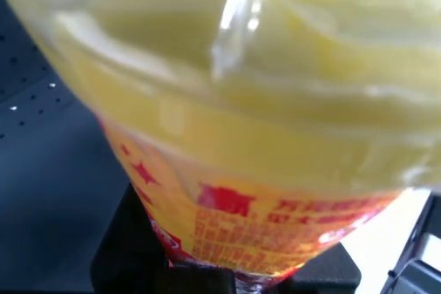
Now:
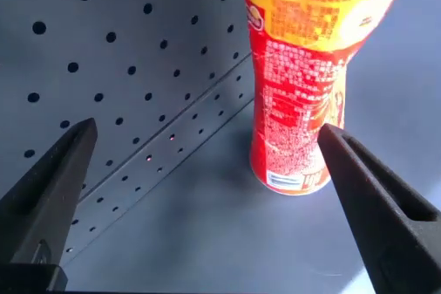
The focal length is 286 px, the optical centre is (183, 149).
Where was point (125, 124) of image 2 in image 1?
[17, 63]
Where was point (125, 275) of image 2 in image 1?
[8, 179]
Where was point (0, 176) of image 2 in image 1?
out of view
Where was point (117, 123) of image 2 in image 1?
[11, 61]
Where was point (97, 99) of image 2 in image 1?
out of view
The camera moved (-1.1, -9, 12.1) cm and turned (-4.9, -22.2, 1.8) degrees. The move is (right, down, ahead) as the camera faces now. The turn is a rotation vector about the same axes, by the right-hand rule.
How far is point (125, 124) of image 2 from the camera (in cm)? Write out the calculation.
Same point in image 1: (17, 63)
Lens distortion: small
Without the rotation = (17, 63) rotated by (4.9, 22.2, -1.8) degrees = (138, 52)
Disparity in y = 52 - 124 = -72 px
Pixels from centre = 52 - 149 = -97 px
Depth = (focal length · move down - pixels from centre · move ahead) / disparity = (286 · (-9) - (-97) · 12.1) / (-72) = (-2574 - (-1173.7)) / (-72) = -1400.3 / (-72) = 19.4 cm
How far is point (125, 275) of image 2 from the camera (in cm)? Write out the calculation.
Same point in image 1: (8, 179)
Lens distortion: small
Without the rotation = (8, 179) rotated by (4.9, 22.2, -1.8) degrees = (137, 155)
Disparity in y = 155 - 275 = -120 px
Pixels from centre = 155 - 149 = 6 px
Depth = (focal length · move down - pixels from centre · move ahead) / disparity = (286 · (-9) - 6 · 12.1) / (-120) = (-2574 - 72.6) / (-120) = -2646.6 / (-120) = 22.1 cm
